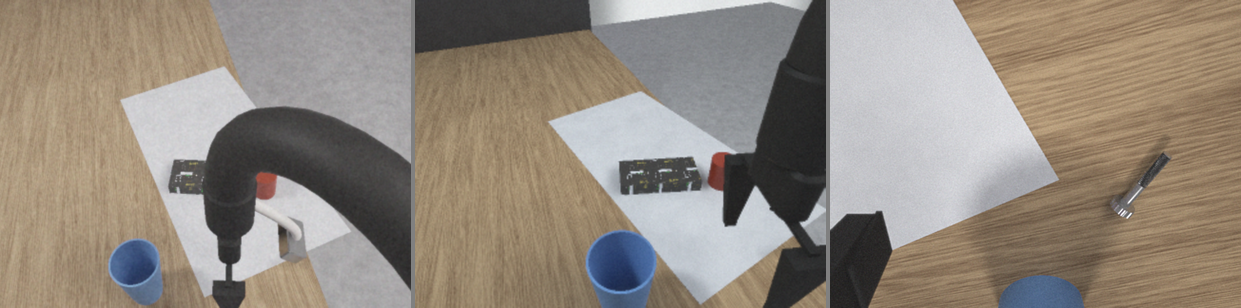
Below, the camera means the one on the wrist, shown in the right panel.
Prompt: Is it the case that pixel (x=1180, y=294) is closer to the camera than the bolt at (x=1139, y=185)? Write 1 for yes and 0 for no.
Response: 0

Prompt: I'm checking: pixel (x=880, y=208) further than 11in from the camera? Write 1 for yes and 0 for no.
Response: 0

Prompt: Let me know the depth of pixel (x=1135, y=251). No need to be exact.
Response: 25cm

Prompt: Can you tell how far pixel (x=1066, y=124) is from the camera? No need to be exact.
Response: 20cm

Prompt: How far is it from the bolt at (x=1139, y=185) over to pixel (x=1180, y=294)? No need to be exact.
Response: 11cm

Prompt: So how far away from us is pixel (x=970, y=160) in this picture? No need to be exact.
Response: 21cm

